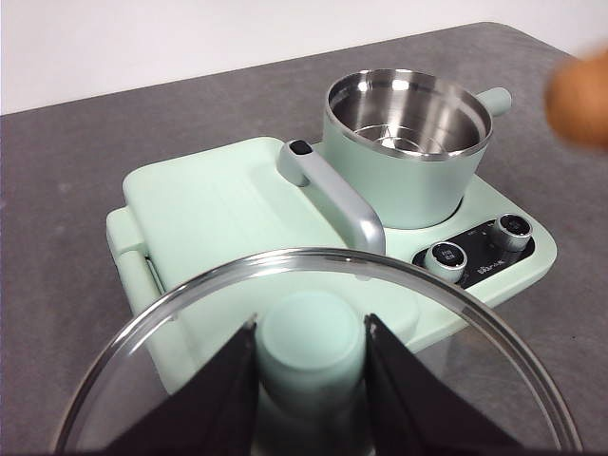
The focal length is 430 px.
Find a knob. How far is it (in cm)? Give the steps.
Position in the image: (444, 258)
Edge pixels: (428, 250), (463, 268)
Apparent span = sqrt((463 - 428)^2 + (268 - 250)^2) = 39 px
Physical span ≈ 3.1 cm
Distance from the camera = focal length * physical span / apparent span = 430 * 3.1 / 39 = 34.2 cm
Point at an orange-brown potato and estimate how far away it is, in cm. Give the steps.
Position in the image: (577, 87)
Edge pixels: (576, 60), (576, 142)
Apparent span = 142 - 60 = 82 px
Physical span ≈ 2.9 cm
Distance from the camera = focal length * physical span / apparent span = 430 * 2.9 / 82 = 15.2 cm
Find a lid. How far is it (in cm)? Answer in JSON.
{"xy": [486, 365], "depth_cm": 16.4}
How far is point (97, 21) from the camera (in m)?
0.585
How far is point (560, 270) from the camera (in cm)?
46.4
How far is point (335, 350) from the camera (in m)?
0.107
